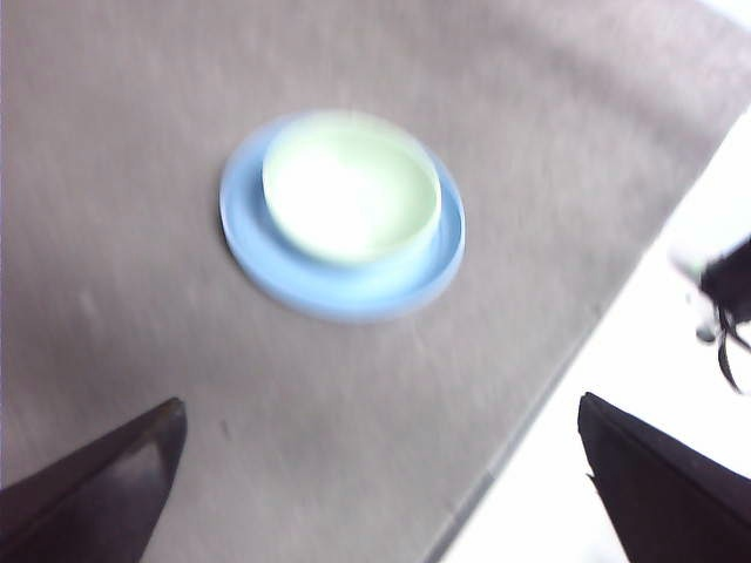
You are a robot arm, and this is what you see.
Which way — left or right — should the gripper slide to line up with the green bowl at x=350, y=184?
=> Left.
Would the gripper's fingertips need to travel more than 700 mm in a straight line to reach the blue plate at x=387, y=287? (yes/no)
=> No.
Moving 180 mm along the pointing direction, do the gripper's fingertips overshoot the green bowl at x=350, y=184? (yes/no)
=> No.
